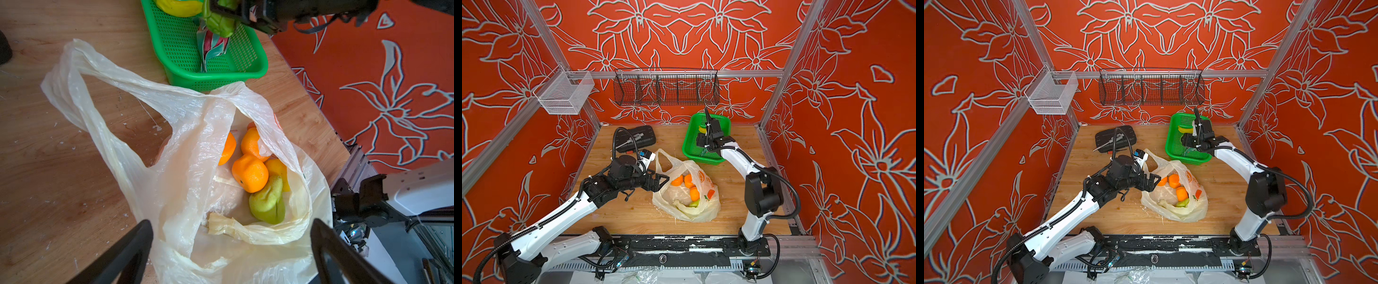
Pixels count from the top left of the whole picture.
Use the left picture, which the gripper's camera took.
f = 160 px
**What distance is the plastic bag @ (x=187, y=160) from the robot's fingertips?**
0.120 m

